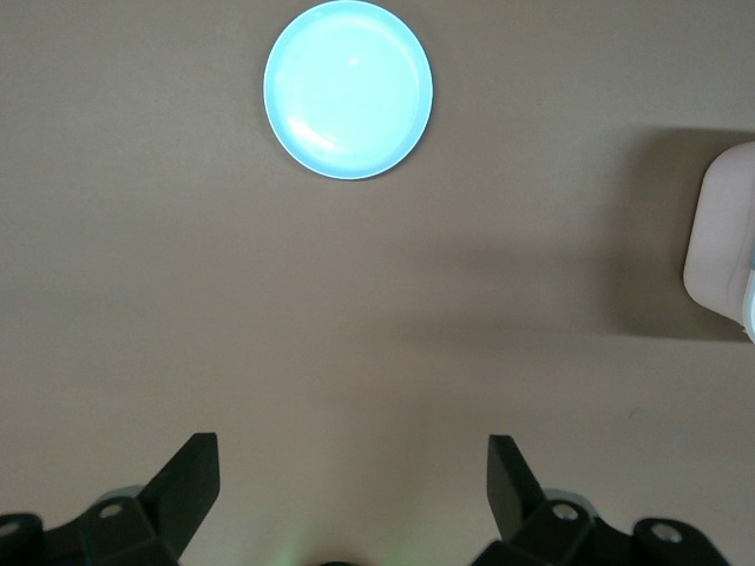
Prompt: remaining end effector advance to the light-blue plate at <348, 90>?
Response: About 37.0 centimeters

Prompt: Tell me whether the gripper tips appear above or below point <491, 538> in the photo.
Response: Above

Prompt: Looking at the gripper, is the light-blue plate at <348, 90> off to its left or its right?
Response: Left

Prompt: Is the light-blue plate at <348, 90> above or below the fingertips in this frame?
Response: Above

